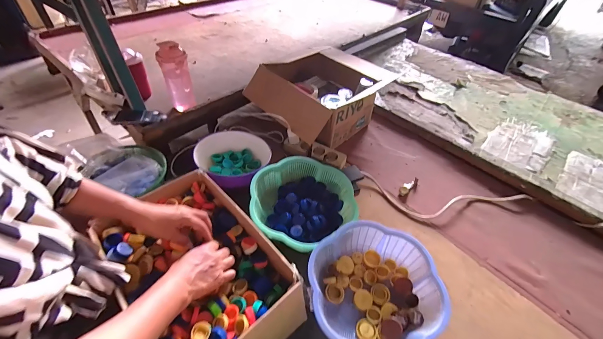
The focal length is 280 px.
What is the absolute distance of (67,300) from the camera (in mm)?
359

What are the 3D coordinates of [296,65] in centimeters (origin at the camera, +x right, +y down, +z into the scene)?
(-1.7, -36.9, 100.1)

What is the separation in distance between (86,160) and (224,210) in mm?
374

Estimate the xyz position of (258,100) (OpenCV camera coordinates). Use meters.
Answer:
(-0.149, -0.238, 0.970)

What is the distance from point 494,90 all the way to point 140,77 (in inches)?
54.77

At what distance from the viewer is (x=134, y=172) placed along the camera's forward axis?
69.9 centimetres

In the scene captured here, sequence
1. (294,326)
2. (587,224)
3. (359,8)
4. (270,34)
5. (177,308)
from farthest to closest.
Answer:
(359,8)
(270,34)
(587,224)
(294,326)
(177,308)

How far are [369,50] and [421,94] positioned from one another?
0.433m

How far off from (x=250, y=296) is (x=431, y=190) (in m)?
0.598

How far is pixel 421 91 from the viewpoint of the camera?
1.176m

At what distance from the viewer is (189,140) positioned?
0.929m

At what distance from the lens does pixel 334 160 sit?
2.828 feet

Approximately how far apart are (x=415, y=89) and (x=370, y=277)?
0.868 meters

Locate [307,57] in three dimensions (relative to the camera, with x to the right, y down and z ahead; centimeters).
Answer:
(2.2, -39.2, 98.8)

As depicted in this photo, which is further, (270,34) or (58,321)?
(270,34)

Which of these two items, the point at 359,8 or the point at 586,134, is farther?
the point at 359,8

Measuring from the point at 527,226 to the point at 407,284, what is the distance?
1.432ft

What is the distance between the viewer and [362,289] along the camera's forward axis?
2.008ft

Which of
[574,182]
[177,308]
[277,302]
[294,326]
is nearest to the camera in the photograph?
[177,308]

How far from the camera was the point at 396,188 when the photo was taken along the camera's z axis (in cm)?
84.3

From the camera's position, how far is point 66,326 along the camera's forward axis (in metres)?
0.353

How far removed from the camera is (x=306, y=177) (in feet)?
2.552

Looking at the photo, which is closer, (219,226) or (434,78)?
(219,226)
